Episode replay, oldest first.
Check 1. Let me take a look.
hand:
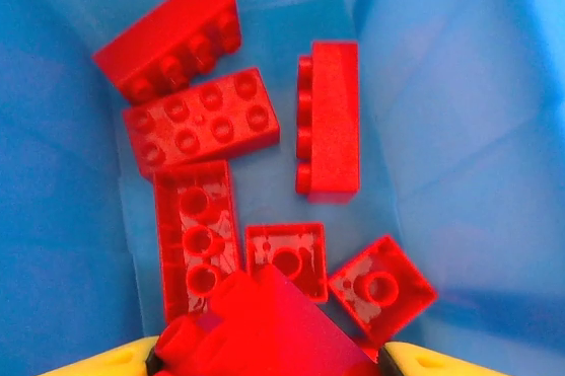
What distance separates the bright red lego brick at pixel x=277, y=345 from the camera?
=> 0.066 m
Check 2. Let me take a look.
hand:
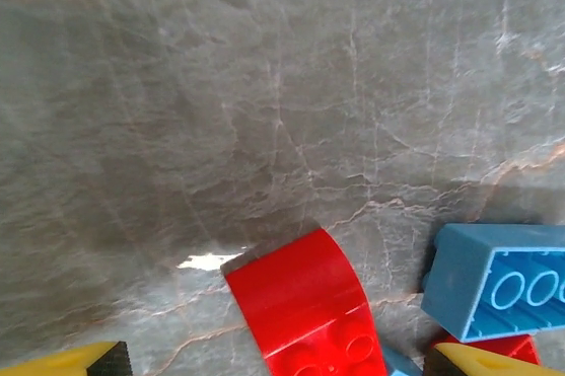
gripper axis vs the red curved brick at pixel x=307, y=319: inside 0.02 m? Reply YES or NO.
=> YES
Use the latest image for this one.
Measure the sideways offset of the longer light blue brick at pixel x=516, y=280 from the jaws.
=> right 0.075 m
